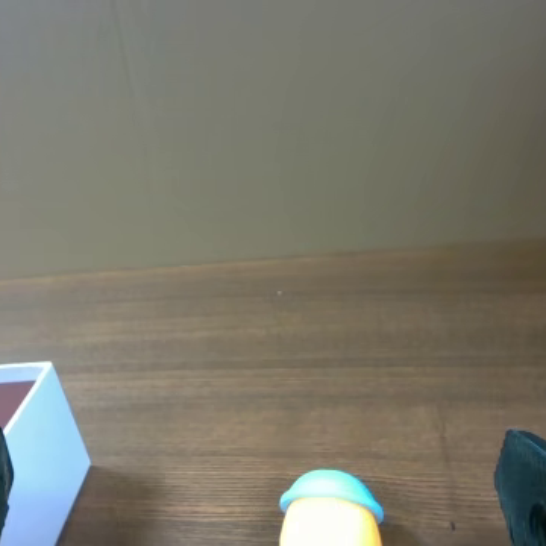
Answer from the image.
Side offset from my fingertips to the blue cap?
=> right 32 mm
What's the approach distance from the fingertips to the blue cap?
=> 117 mm
